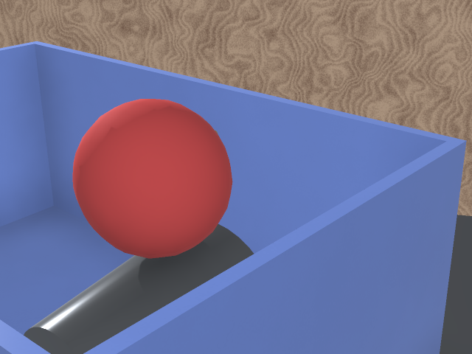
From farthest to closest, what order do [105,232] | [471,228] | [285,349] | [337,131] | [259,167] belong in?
[471,228]
[259,167]
[337,131]
[105,232]
[285,349]

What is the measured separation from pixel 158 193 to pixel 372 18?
1.806 ft

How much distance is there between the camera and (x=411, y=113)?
2.563 feet

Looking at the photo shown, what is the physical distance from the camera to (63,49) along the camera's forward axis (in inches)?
17.61

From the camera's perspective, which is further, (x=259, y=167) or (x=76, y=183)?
(x=259, y=167)

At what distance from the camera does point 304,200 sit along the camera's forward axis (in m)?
0.35

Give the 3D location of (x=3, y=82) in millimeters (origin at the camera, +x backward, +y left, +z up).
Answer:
(-454, 149, 61)

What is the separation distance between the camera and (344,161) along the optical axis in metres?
0.33

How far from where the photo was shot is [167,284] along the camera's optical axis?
0.934 feet

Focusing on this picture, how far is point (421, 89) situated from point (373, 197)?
561mm

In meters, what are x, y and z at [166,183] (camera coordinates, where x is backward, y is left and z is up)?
(-0.260, 0.025, -0.002)

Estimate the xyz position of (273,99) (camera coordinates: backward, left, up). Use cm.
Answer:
(-34.5, -1.8, 3.8)

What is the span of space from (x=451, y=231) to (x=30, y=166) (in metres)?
0.30

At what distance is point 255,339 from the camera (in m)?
0.20

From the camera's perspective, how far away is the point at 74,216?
493 millimetres

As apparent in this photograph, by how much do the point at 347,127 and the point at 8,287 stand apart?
0.22 m

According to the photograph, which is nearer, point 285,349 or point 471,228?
point 285,349

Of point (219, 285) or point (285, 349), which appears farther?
point (285, 349)

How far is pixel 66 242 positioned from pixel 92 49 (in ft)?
1.42

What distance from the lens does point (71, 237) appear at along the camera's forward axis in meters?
0.46

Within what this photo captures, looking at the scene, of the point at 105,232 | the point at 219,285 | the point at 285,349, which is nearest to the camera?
the point at 219,285

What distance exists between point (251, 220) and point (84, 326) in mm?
136

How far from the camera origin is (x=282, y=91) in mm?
807
